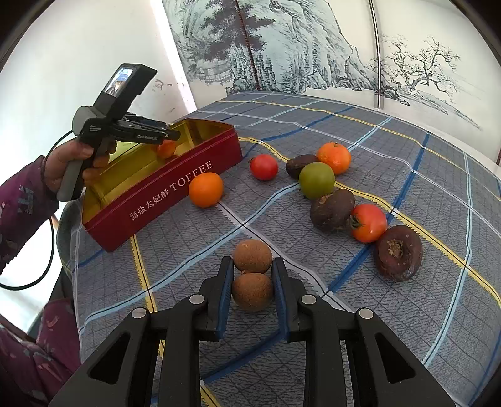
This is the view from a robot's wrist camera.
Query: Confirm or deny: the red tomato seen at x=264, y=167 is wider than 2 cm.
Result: Yes.
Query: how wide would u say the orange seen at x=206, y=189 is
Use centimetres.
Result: Around 3.8 cm.
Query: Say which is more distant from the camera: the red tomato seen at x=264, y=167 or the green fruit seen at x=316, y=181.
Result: The red tomato.
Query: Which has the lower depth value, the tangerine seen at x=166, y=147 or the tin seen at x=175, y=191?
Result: The tin.
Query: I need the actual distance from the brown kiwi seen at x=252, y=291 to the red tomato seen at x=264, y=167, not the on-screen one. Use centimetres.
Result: Around 14.5 cm.
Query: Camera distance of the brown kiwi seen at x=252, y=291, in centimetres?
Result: Around 9.9 cm.
